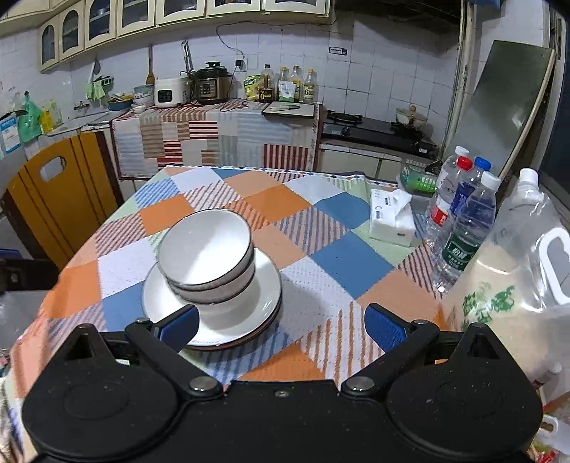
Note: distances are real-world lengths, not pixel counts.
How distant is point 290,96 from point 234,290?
160.0 centimetres

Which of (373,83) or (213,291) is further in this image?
(373,83)

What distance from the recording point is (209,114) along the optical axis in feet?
4.372

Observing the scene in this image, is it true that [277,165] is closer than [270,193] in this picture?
No

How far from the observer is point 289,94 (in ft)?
4.957

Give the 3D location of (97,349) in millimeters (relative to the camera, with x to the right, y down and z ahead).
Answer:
(-56, 31, 64)

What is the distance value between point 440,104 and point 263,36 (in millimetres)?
1288

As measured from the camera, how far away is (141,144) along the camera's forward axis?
1.474m

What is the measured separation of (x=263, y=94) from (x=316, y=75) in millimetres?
380

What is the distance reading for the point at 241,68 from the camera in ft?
4.908

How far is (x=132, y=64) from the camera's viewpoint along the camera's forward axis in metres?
1.466

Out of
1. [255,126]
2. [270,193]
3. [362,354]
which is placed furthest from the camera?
[255,126]

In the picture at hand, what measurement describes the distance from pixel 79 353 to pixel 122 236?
519mm

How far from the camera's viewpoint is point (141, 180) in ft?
5.414

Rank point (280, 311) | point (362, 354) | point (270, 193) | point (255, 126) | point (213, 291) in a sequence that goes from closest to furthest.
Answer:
1. point (213, 291)
2. point (362, 354)
3. point (280, 311)
4. point (270, 193)
5. point (255, 126)

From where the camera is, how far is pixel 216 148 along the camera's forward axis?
1.460m

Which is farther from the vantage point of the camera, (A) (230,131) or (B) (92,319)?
(A) (230,131)

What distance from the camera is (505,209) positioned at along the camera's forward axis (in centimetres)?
27.0

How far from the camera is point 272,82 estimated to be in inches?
59.21

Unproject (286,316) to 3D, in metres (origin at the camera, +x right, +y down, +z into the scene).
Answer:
(0.009, 0.099, 0.383)

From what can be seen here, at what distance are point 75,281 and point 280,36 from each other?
5.754 feet

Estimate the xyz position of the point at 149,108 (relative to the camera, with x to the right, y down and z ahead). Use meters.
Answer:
(-0.906, -0.975, 1.506)

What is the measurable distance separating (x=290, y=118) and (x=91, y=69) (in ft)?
6.097
